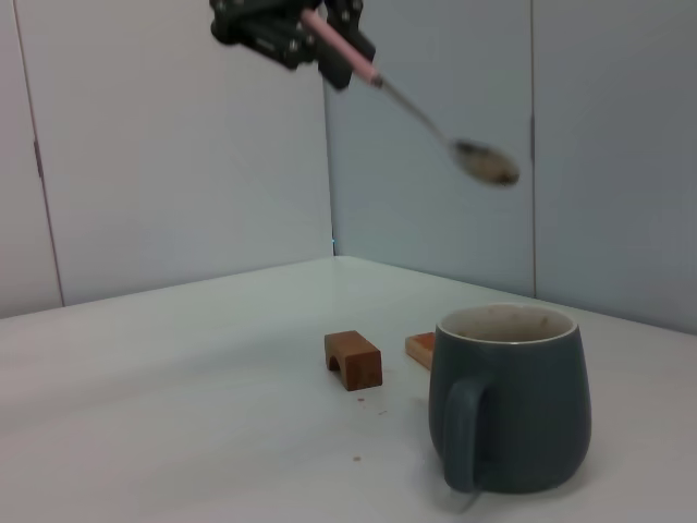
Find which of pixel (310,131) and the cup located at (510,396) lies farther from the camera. pixel (310,131)
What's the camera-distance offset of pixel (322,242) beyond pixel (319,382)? 51.3 centimetres
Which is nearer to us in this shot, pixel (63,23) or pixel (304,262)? pixel (63,23)
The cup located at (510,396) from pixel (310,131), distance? 72.9 centimetres
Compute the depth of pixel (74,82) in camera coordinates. 83.0 centimetres
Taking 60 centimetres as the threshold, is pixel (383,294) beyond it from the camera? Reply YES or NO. YES
